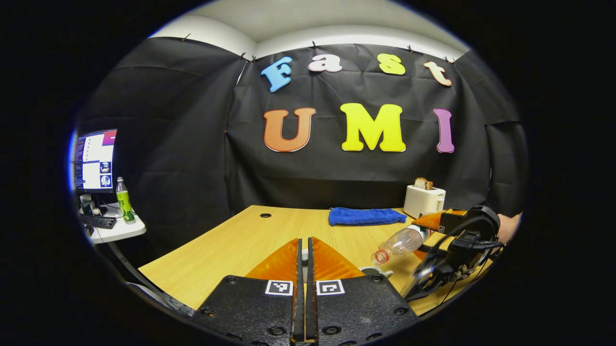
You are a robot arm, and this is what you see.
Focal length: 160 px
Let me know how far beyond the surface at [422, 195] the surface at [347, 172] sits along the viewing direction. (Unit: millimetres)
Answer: 214 millimetres.
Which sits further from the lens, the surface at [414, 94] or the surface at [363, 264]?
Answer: The surface at [414, 94].
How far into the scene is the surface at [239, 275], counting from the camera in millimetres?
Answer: 240 millimetres.
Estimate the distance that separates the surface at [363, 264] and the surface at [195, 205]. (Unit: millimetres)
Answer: 812 millimetres.
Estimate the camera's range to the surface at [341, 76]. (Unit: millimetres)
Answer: 721 millimetres.
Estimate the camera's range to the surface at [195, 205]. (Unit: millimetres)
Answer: 650 millimetres.
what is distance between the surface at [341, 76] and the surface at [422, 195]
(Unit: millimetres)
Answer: 847 millimetres.
